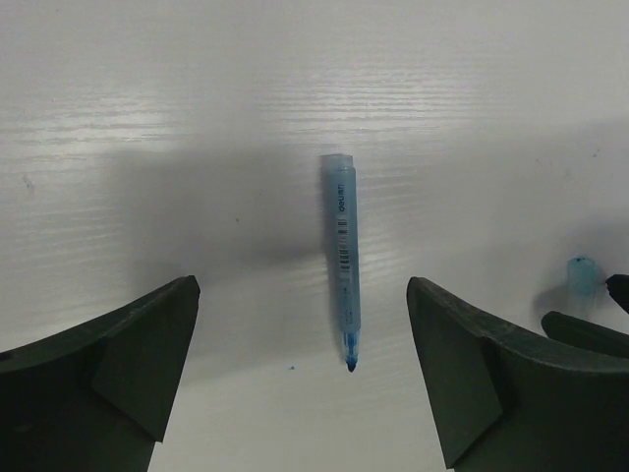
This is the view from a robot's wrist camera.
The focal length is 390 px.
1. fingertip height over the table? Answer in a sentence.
The drop is 21 millimeters.
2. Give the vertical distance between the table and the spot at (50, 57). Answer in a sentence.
It's 0 millimeters up.
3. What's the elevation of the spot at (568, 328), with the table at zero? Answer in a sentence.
It's 24 millimeters up.
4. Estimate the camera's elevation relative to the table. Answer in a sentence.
The camera is at 153 millimeters.
